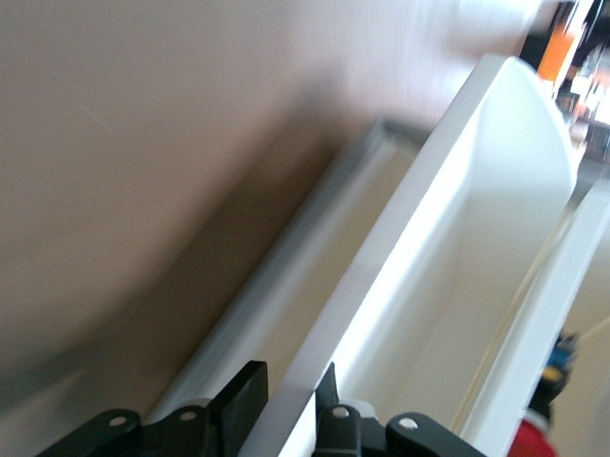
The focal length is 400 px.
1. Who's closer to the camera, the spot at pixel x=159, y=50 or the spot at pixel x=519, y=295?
spot at pixel x=159, y=50
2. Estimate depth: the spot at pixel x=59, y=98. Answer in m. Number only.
0.123
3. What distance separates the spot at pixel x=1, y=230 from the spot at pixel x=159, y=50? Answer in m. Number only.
0.079
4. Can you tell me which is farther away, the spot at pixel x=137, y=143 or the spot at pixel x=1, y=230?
spot at pixel x=137, y=143
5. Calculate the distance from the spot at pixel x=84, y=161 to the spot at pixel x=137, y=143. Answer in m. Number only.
0.020
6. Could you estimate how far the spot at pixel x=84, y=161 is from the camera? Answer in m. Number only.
0.137
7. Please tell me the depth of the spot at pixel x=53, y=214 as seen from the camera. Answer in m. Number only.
0.136
